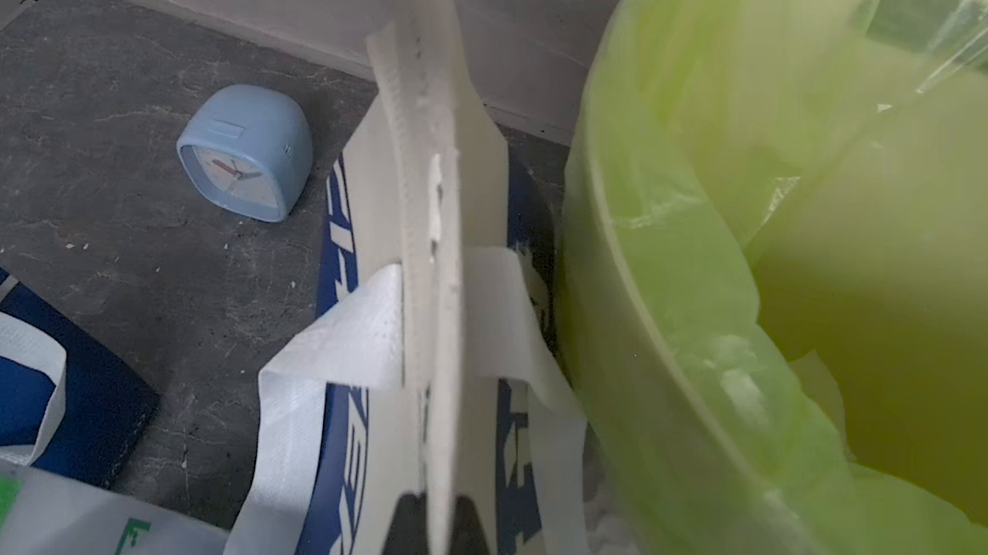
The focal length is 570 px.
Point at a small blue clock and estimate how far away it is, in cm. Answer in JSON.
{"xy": [244, 162], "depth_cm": 44.2}
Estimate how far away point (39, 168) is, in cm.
54.1
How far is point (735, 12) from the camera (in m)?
0.230
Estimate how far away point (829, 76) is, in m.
0.257
